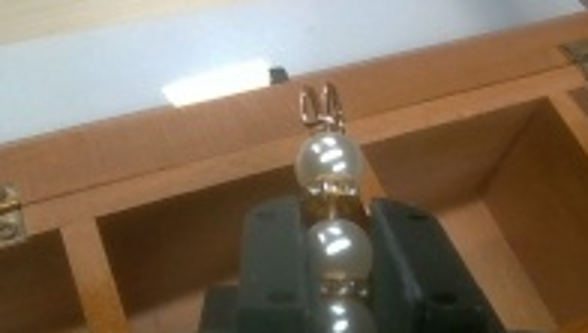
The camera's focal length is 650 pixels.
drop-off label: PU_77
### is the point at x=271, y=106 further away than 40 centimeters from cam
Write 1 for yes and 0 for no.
0

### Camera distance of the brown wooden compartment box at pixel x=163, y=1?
About 25.5 centimeters.

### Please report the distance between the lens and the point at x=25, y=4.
About 24.7 centimeters.

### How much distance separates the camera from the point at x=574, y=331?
About 14.1 centimeters.

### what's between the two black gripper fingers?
A string of pearl-like beads

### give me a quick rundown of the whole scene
A black gripper is holding a piece of pearl jewelry with gold-toned metal parts. Behind and below it is an open brown wooden box divided into compartments. A pale surface with a bright reflection is visible past the box.

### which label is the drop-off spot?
PU_77

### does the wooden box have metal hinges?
Yes, metal hinges are visible on it.

